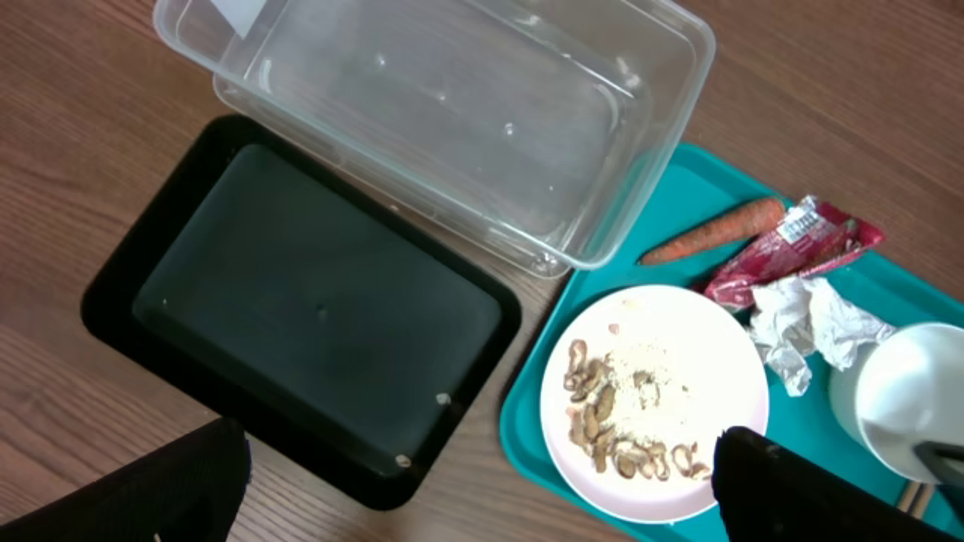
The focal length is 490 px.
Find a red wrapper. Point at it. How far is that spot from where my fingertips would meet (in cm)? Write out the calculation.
Where the fingertips would meet: pixel (478, 445), depth ≈ 9.5 cm
Red wrapper: pixel (818, 240), depth ≈ 39.8 cm
Ahead = object depth - fingertip depth = 39.8 - 9.5 = 30.3 cm
Right of the fingertips ≈ 27.7 cm
Down from the fingertips ≈ -6.0 cm
Total distance = √(ahead² + right² + down²) = √(30.3² + 27.7² + (-6.0)²) = 41.5 cm
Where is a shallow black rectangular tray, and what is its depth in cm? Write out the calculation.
Location: (273, 292)
Edges: (146, 211), (462, 413)
Size in the image = √((462 - 146)² + (413 - 211)²) = 375 px
Physical size ≈ 27.8 cm
Distance from the camera = focal length × physical size / size in the image = 490 × 27.8 / 375 = 36.3 cm
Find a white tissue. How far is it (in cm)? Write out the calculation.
Location: (805, 322)
Edges: (762, 357), (840, 297)
Size in the image = √((840 - 762)² + (357 - 297)²) = 98 px
Physical size ≈ 7.2 cm
Distance from the camera = focal length × physical size / size in the image = 490 × 7.2 / 98 = 36.0 cm
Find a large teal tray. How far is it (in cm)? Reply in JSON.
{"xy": [704, 187], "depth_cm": 41.8}
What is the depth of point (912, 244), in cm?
43.7
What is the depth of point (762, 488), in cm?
8.0
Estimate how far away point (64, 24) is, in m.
0.378
